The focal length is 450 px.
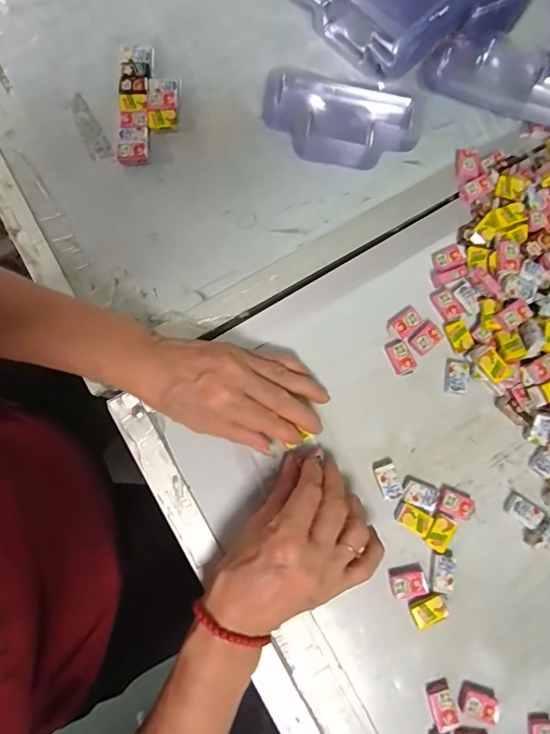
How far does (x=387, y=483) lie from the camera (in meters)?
0.355

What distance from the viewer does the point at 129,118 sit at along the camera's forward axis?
1.290 ft

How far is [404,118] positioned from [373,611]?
415 millimetres

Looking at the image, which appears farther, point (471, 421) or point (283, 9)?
point (283, 9)

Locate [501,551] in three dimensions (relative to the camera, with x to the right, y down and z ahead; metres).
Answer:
(0.178, 0.144, 0.362)

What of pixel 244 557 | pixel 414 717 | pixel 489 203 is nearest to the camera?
pixel 244 557

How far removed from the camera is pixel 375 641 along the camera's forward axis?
347 millimetres

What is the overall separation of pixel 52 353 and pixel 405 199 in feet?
1.044

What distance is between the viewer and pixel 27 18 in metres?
0.419

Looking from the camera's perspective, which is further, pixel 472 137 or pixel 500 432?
pixel 472 137

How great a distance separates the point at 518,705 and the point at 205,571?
0.251 meters

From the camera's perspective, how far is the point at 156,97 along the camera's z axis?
39.3 cm

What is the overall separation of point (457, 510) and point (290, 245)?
0.839 feet

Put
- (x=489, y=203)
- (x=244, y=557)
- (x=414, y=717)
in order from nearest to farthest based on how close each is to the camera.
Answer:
(x=244, y=557) → (x=414, y=717) → (x=489, y=203)

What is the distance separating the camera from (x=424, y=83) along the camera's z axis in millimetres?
402

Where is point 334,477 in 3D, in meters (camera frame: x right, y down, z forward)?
(0.044, 0.080, 0.336)

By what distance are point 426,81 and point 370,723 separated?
0.533 metres

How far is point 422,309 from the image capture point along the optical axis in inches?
14.98

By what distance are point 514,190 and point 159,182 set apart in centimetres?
31.0

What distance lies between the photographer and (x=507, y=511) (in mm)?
358

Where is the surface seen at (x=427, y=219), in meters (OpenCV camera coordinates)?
(0.137, -0.133, 0.395)

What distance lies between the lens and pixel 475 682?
34.6 centimetres

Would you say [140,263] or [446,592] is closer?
[446,592]
